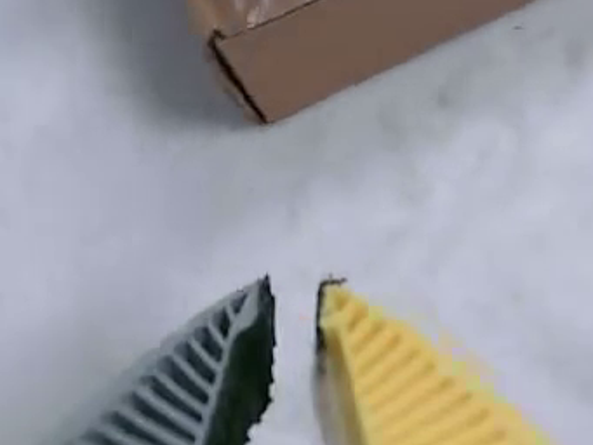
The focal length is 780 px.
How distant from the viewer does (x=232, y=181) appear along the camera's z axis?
0.226m

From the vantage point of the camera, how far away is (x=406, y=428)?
9.8 centimetres

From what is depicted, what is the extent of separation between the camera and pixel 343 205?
0.215 metres

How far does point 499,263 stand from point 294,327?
56 millimetres

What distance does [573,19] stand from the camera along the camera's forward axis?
0.692 feet

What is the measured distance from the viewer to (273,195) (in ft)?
0.727

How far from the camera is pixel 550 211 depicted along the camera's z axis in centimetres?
20.0

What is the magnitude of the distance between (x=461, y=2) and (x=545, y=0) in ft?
0.096

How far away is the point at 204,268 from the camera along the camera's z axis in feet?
0.728

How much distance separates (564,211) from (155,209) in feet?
0.374

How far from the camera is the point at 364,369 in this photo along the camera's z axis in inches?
4.31

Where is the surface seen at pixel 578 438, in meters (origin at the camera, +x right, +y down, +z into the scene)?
(0.066, 0.050, 0.186)

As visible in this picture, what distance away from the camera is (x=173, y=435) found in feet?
0.322

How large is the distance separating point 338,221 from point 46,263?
0.089m

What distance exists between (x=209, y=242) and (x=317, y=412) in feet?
0.182

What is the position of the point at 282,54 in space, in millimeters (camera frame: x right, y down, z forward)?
(-4, -42, 194)

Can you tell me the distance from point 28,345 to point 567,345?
0.484 ft

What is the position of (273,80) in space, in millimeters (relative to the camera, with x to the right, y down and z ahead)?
(-6, -37, 204)
